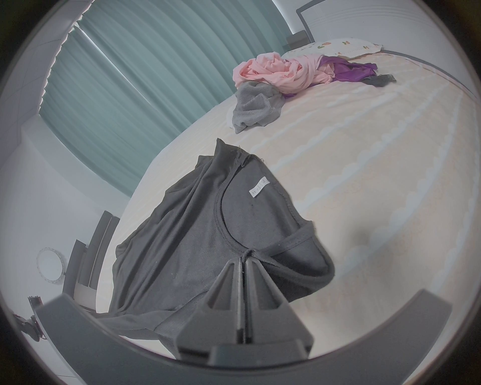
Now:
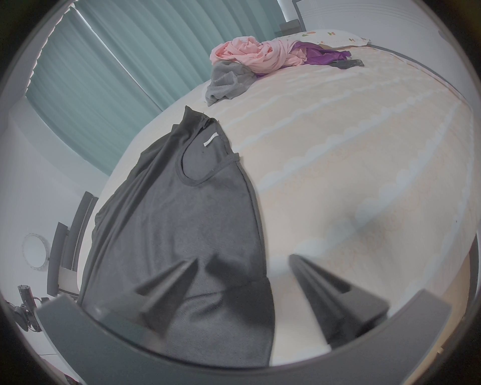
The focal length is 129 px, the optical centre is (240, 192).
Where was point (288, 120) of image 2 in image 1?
[357, 167]
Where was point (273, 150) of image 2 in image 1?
[351, 215]
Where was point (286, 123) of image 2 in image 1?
[355, 173]
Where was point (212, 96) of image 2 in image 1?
[242, 123]
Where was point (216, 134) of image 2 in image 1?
[266, 180]
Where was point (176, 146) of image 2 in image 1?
[211, 189]
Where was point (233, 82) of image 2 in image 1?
[265, 106]
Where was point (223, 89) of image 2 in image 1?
[254, 115]
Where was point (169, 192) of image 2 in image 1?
[215, 257]
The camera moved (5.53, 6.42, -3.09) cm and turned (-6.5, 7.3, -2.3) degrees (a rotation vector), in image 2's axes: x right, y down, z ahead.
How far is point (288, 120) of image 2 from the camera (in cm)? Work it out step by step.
Same point in image 1: (357, 167)
Lens distortion: too large to triangulate
Depth by eye ≈ 16.4 cm
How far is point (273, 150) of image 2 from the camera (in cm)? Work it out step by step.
Same point in image 1: (351, 215)
Lens distortion: too large to triangulate
Depth by eye ≈ 14.8 cm
